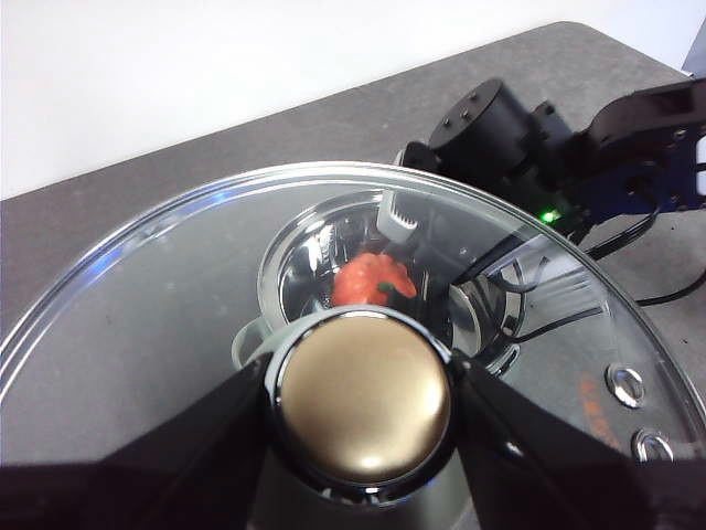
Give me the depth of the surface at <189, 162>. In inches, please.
I'd say 31.6 inches.
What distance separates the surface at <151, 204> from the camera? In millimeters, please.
It's roughly 741 millimeters from the lens.
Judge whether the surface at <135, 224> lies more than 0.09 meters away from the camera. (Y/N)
Y
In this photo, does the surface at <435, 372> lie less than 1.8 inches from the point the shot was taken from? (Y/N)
N
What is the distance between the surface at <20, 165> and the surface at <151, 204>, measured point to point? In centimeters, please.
18.4 centimeters
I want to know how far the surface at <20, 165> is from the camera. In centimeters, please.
That's 71.1 centimeters.
